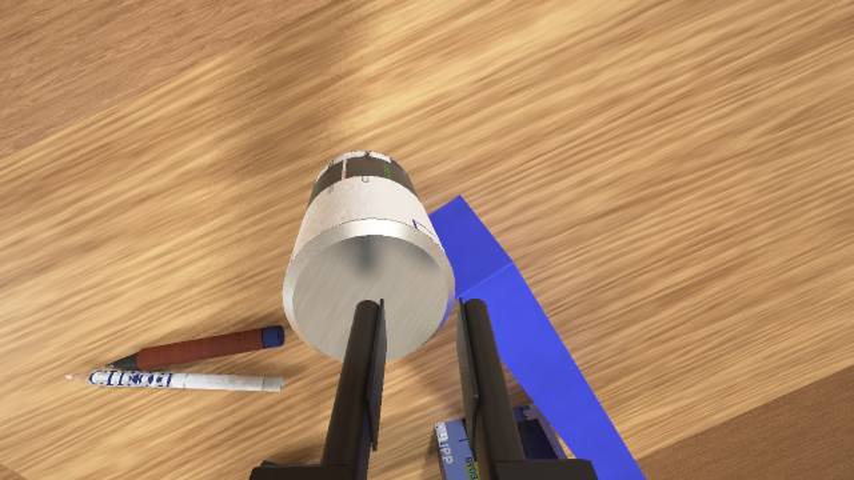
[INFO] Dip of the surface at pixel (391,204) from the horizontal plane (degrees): 90 deg
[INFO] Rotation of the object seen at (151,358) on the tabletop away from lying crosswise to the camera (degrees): 5 deg
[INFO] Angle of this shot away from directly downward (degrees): 27 deg
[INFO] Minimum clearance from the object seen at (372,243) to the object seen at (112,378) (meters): 0.128 metres
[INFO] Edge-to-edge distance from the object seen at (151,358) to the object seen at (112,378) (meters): 0.007 metres
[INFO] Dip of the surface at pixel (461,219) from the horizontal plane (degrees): 90 deg
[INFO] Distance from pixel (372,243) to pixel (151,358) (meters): 0.226 metres
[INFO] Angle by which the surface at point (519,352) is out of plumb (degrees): 90 deg
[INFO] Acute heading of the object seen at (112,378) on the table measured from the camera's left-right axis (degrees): 13 deg
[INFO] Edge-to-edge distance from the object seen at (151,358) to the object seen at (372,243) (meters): 0.081 metres
